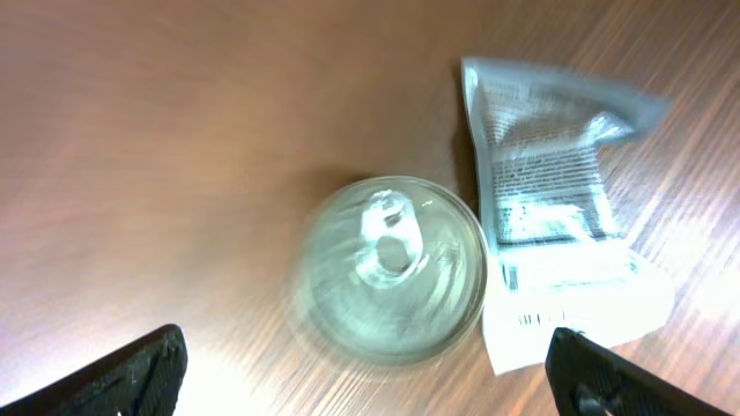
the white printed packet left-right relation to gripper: Right
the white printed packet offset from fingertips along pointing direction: 2.7 in
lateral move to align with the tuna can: Right by 0.5 in
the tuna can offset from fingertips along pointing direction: 2.7 in
